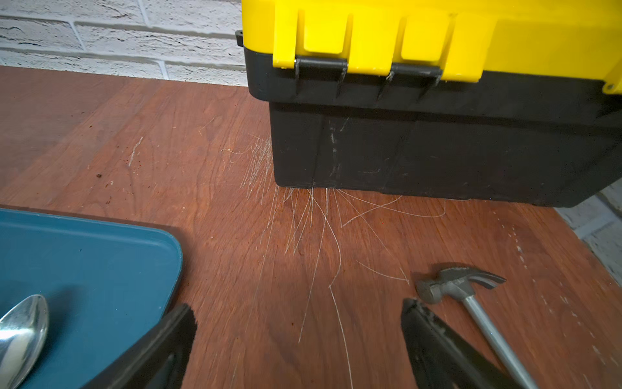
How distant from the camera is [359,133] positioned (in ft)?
0.57

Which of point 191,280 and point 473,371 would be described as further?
point 191,280

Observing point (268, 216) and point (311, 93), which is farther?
point (268, 216)

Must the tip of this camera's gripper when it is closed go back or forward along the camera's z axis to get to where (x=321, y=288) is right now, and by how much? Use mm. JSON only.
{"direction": "forward", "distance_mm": 74}

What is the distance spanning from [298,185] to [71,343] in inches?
7.66

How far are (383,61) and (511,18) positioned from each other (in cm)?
6.5

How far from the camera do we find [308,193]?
0.23 m

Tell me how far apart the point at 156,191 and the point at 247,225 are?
10.5cm

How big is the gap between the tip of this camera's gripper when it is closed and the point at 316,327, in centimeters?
7.0

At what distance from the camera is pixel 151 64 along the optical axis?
15.99 inches

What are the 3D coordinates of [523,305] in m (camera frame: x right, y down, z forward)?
(0.173, 0.083, 0.169)

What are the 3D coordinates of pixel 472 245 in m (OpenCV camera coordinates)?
(0.158, 0.046, 0.201)

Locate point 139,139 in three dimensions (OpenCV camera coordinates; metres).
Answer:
(-0.205, -0.061, 0.277)

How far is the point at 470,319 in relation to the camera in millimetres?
160

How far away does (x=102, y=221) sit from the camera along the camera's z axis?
18.3 cm

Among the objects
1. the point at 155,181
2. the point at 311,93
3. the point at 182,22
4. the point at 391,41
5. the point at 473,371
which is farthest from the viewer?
the point at 182,22

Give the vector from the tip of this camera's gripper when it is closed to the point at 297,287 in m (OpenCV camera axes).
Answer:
(-0.003, 0.019, 0.074)

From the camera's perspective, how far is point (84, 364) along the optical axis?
13.2cm

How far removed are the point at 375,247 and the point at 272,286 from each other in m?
0.09

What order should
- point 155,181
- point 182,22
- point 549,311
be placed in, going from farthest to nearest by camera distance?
point 182,22 → point 155,181 → point 549,311

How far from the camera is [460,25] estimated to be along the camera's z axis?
0.11m

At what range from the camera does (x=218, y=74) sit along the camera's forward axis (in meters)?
0.41

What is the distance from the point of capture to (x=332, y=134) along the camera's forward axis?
0.17m

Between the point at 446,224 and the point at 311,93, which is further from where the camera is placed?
the point at 446,224

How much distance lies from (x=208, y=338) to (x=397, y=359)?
12.6cm

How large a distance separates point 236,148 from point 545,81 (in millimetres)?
267

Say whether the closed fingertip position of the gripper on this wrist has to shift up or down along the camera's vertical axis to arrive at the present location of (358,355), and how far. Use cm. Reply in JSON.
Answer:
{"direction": "down", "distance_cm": 5.0}
